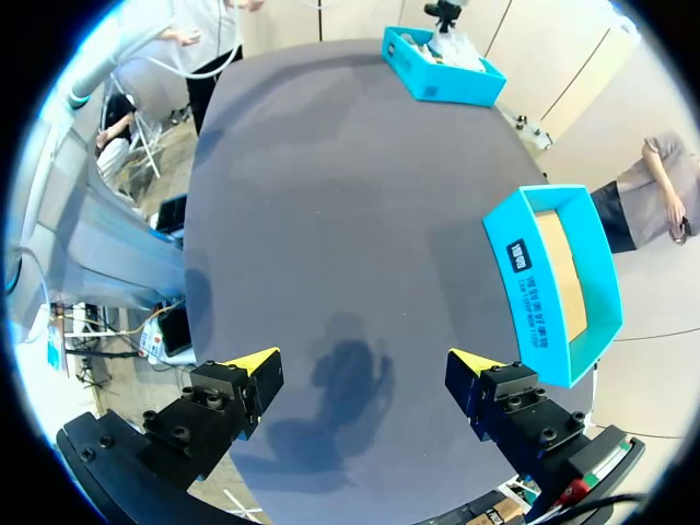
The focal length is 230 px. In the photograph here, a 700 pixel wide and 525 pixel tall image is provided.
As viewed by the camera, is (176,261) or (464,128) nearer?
(464,128)

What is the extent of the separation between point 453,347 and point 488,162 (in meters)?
0.47

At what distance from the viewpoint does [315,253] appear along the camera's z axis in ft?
1.33

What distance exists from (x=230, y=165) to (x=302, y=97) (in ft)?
0.95

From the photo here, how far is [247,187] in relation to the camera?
1.405 ft

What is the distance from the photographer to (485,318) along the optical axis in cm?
40.0

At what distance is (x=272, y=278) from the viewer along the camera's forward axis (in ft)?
1.28

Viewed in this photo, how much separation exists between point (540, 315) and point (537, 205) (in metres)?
0.26

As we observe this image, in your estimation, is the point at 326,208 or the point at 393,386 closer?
the point at 393,386

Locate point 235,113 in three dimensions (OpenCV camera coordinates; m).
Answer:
(-0.382, -0.462, 0.486)

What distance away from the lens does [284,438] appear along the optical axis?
32.2cm

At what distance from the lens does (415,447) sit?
1.095ft

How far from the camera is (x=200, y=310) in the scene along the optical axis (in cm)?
36.4

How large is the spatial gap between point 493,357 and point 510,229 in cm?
25.1

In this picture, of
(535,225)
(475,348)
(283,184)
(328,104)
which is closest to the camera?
(535,225)

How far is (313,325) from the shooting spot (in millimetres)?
377

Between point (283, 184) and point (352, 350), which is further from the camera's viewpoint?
point (283, 184)

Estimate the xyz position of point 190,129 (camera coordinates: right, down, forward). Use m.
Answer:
(-1.611, -1.294, 1.372)

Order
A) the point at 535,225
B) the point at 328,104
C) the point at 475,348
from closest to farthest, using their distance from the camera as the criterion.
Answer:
1. the point at 535,225
2. the point at 475,348
3. the point at 328,104

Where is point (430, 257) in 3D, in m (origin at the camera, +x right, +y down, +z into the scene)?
(0.123, -0.022, 0.419)

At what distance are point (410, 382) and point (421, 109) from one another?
2.192ft

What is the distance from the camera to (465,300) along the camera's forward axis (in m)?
0.41

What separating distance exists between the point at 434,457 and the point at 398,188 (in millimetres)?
558
